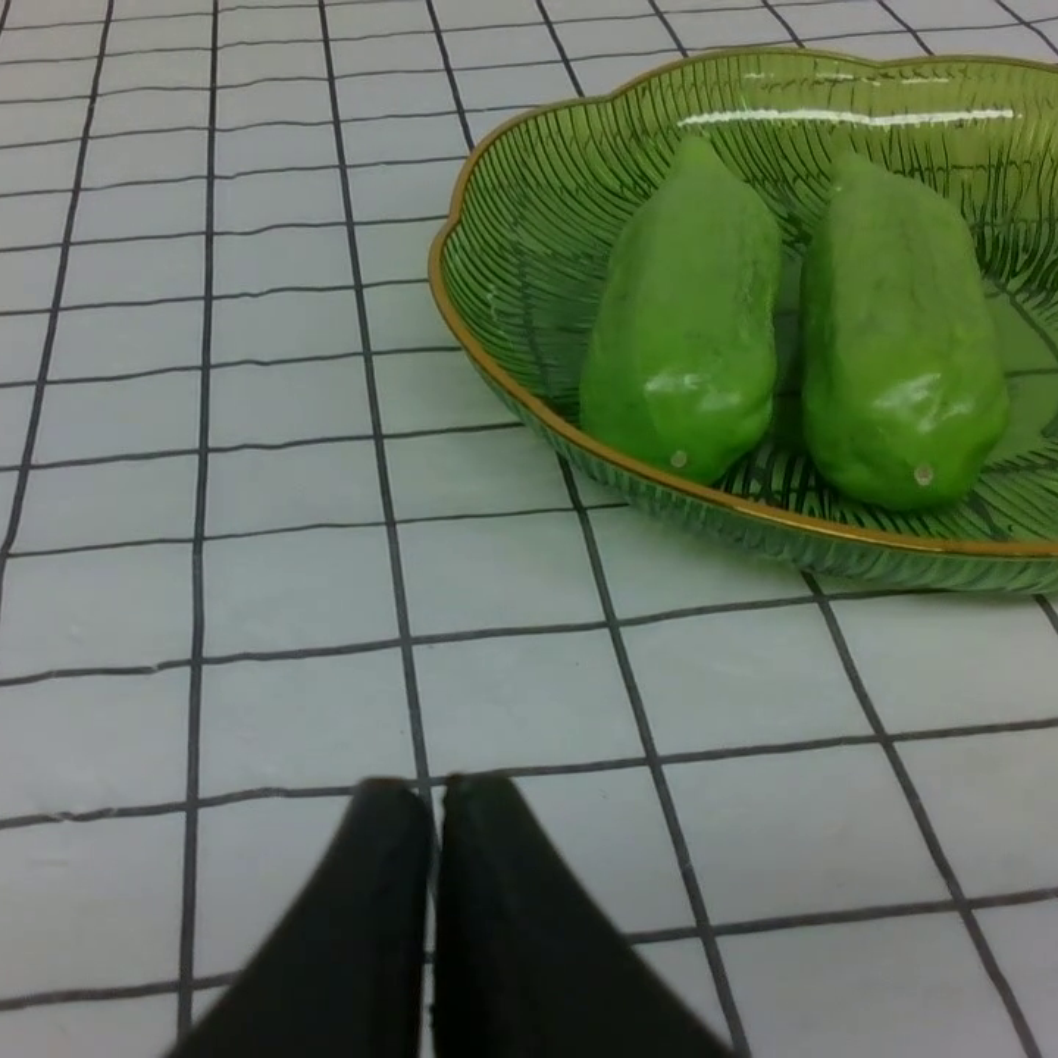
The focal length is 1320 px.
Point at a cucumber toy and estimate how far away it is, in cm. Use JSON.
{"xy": [684, 357], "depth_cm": 30.9}
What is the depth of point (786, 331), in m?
0.38
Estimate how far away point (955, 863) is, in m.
0.26
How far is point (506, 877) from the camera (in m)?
0.10
